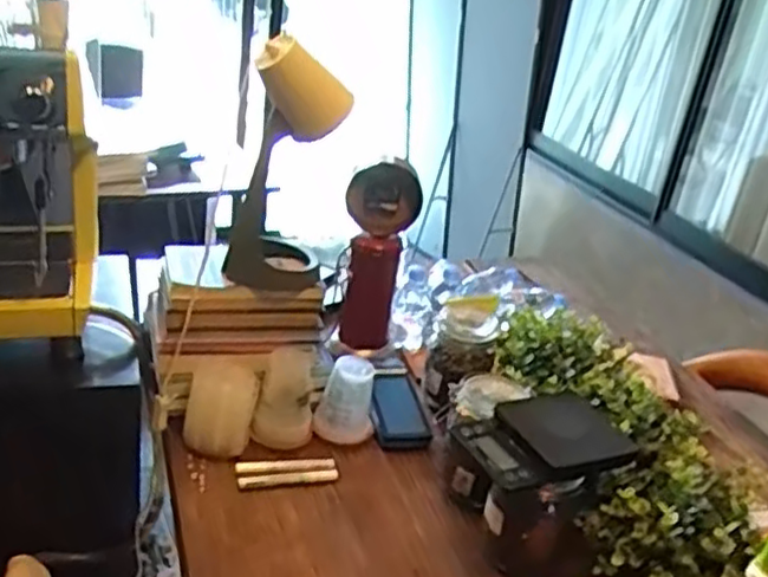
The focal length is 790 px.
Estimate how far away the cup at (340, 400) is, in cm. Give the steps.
Opposite edges: (346, 355), (343, 445)
Real size ≈ 14.0 cm
Size in pixels = √((346 - 343)² + (445 - 355)²) = 90 px
Distance from the camera = focal length × real size / size in pixels = 790 × 14.0 / 90 = 122.9 cm
